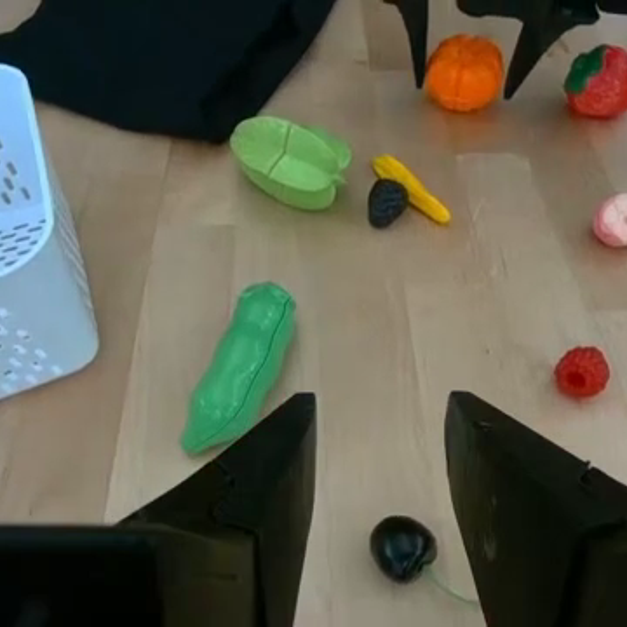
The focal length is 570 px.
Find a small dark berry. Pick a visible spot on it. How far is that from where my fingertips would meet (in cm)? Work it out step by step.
Where the fingertips would meet: pixel (384, 417), depth ≈ 11.0 cm
Small dark berry: pixel (404, 547), depth ≈ 20.8 cm
Forward = object depth - fingertip depth = 20.8 - 11.0 = 9.8 cm
Right of the fingertips ≈ 1.7 cm
Down from the fingertips ≈ 6.6 cm
Total distance = sqrt(forward^2 + right^2 + down^2) = sqrt(9.8^2 + 1.7^2 + 6.6^2) = 11.9 cm
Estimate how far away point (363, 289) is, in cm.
30.4
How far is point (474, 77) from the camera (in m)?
0.372
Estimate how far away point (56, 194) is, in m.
0.249
